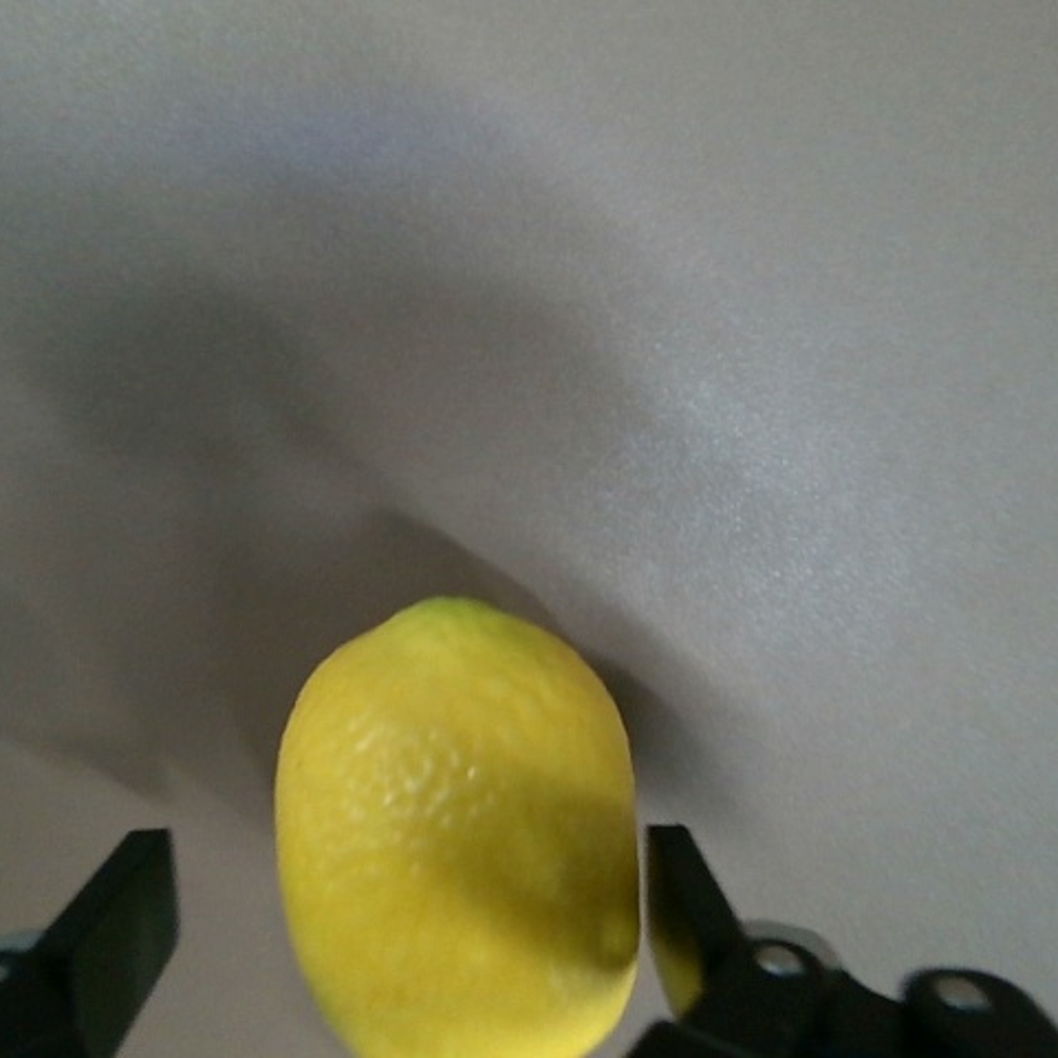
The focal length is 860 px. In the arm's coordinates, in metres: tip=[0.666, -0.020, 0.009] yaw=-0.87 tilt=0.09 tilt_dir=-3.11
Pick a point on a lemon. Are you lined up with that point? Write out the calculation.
Lemon: at (455, 834)
Going straight down, the gripper lands at: (412, 842)
Gap right in the image ~ 0.011 m
Gap up in the image ~ 0.025 m
Image right, in the arm's axes = (cos(yaw), sin(yaw)) = (cos(-0.87), sin(-0.87)) = (0.645, -0.764)
Image up, in the arm's axes = (-sin(yaw), cos(yaw)) = (0.764, 0.645)
Move = gap right * image right + gap up * image up = 0.011 * (0.645, -0.764) + 0.025 * (0.764, 0.645) = (0.026, 0.008) m
New position = tip + move = (0.666, -0.020) + (0.026, 0.008) = (0.692, -0.012) m
Distance to move = sqrt(0.026**2 + 0.008**2) = 0.027 m
Lined up (within 0.02 m)? 0.027 >= 0.02, so no
